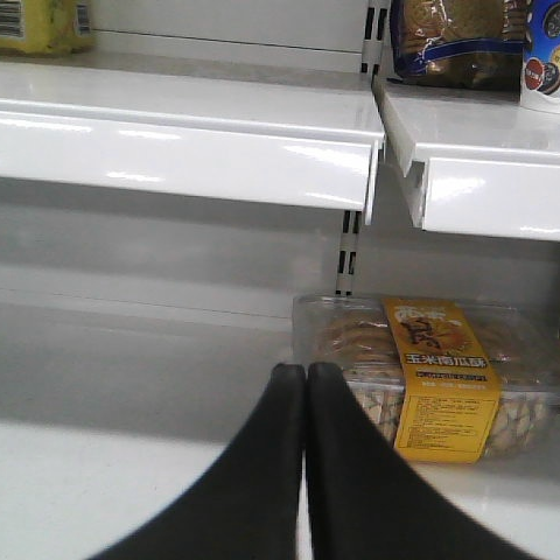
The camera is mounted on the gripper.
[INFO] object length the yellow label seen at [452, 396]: 15.4 centimetres
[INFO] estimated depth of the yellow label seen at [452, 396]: 44.2 centimetres
